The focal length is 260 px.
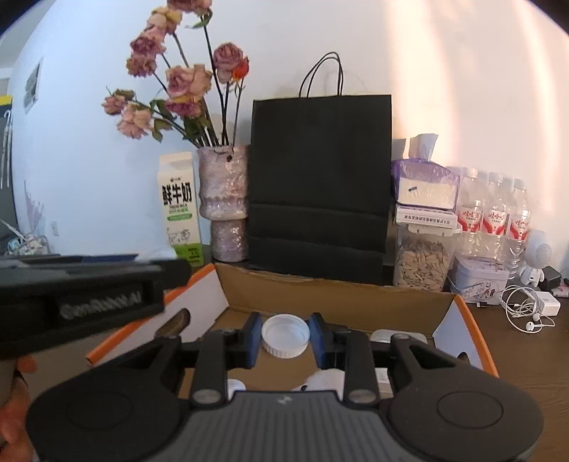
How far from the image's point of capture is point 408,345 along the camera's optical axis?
8.2 centimetres

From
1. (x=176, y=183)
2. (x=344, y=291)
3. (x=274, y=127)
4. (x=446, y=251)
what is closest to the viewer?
(x=344, y=291)

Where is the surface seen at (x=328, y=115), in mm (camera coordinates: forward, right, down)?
(389, 71, -234)

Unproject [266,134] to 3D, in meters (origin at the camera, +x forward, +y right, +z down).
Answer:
(0.438, -0.034, -0.219)

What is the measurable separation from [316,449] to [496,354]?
0.361 metres

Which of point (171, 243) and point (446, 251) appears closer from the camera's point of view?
point (446, 251)

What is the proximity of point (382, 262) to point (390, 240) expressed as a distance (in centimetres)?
4.3

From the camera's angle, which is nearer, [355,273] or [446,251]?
[446,251]

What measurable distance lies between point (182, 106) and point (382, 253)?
428 mm

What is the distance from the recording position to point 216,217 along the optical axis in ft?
1.656

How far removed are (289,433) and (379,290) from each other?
11.01 inches

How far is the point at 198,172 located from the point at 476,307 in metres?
0.589

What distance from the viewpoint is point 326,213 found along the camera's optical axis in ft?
1.461

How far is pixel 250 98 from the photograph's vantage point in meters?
0.519

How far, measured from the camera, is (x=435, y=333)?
292 millimetres

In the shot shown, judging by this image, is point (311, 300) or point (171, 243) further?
point (171, 243)

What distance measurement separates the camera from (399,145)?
0.457 metres

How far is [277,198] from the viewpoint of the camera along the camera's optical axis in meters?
0.471

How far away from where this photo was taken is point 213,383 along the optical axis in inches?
2.42

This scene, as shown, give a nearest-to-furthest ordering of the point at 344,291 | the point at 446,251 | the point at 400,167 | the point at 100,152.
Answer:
the point at 344,291, the point at 400,167, the point at 446,251, the point at 100,152

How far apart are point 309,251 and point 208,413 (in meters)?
0.437

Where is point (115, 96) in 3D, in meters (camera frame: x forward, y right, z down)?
(0.426, -0.388, -0.367)

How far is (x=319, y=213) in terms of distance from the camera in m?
0.450
